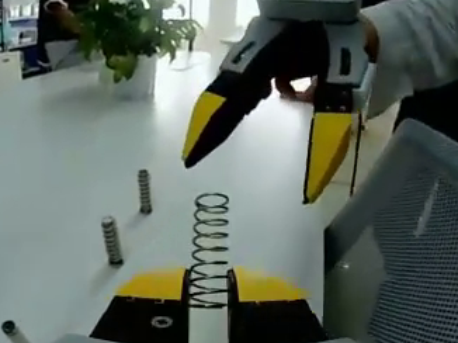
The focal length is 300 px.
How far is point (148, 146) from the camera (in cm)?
54.8
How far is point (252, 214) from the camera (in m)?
0.37
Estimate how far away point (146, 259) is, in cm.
28.4
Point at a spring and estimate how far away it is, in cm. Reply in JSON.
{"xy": [211, 248], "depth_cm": 30.8}
